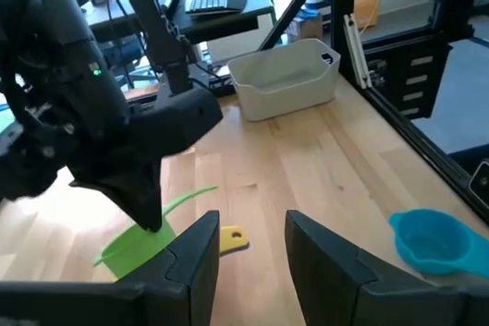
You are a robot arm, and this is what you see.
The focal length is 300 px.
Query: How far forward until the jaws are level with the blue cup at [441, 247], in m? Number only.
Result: 0.166
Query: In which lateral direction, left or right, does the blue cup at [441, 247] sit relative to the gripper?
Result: right
